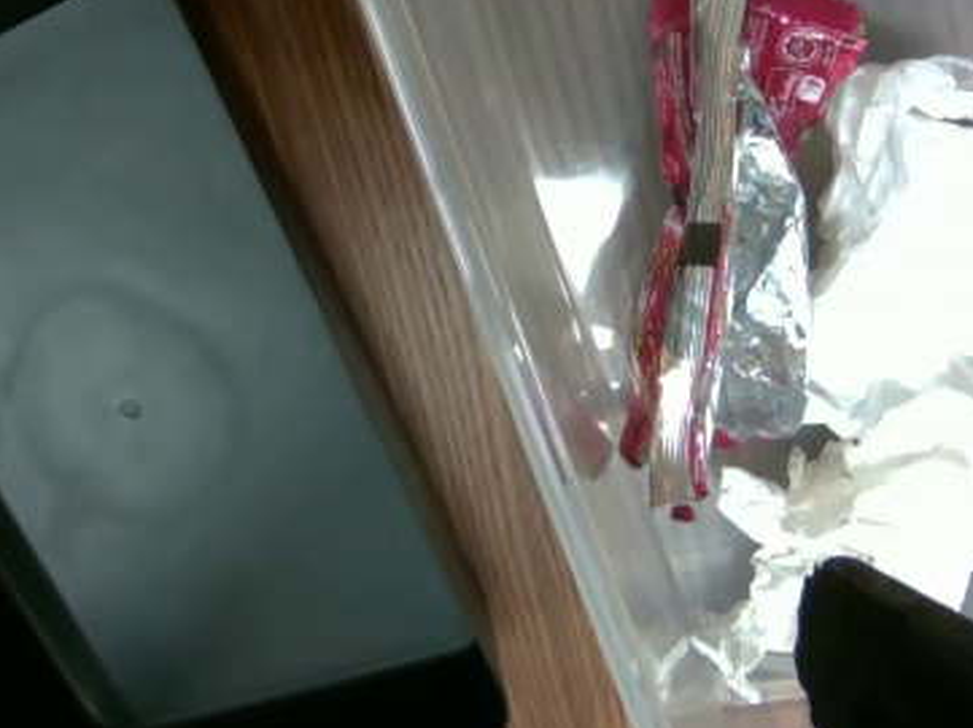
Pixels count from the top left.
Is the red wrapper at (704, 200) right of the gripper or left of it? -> right
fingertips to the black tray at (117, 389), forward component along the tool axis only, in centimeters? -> Estimated 18.0 centimeters.
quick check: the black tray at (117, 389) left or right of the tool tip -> The answer is left.
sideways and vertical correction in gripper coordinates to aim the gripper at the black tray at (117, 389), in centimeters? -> It's 9.0 centimeters to the left and 9.2 centimeters down.
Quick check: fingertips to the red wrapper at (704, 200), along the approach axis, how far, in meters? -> About 0.112 meters, forward only.
